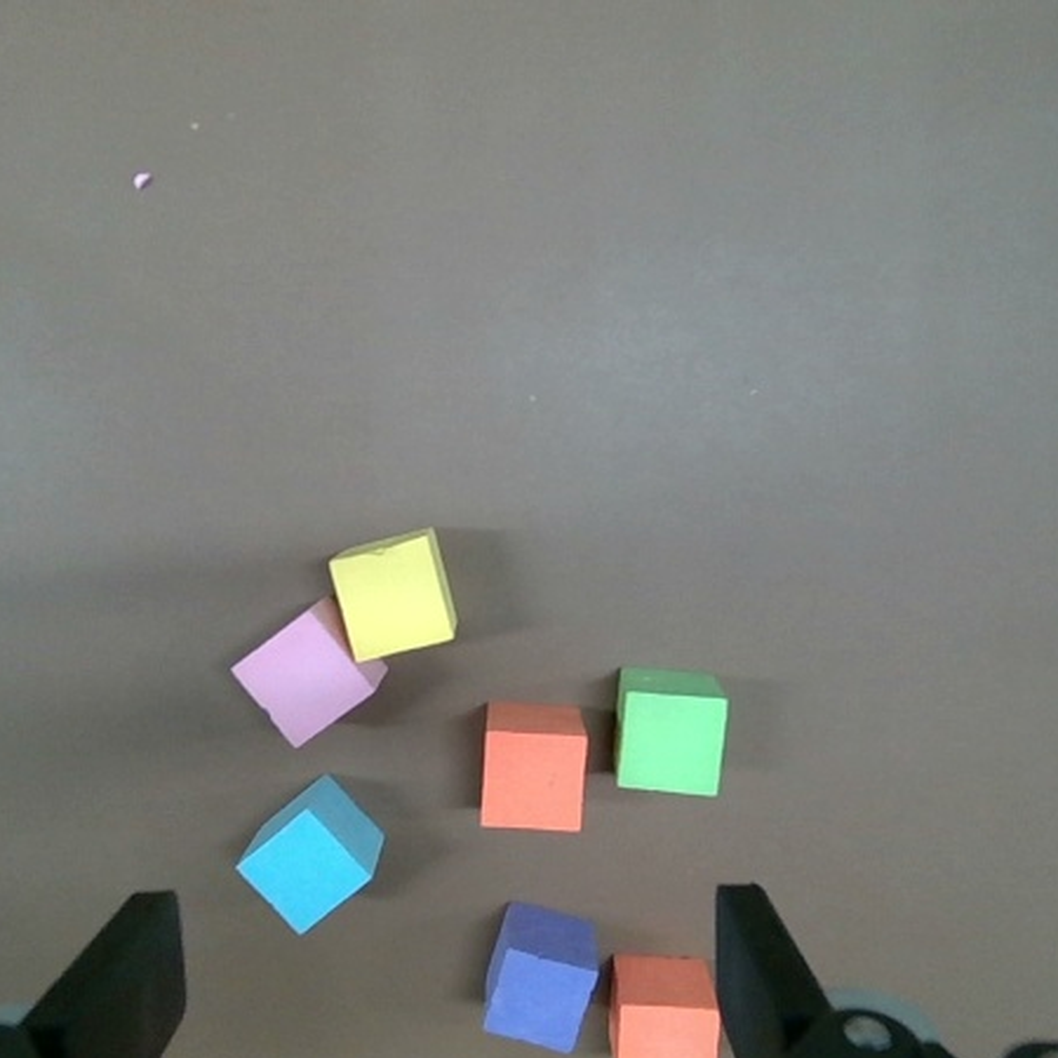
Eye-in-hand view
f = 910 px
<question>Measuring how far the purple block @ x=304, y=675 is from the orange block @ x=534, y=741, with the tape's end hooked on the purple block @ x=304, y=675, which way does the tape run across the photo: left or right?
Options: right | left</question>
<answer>right</answer>
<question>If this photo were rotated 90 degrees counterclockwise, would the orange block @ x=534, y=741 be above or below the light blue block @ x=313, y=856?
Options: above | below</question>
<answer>above</answer>
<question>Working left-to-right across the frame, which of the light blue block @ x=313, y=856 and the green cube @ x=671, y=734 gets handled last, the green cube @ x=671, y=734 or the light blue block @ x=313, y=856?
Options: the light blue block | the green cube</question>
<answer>the green cube</answer>
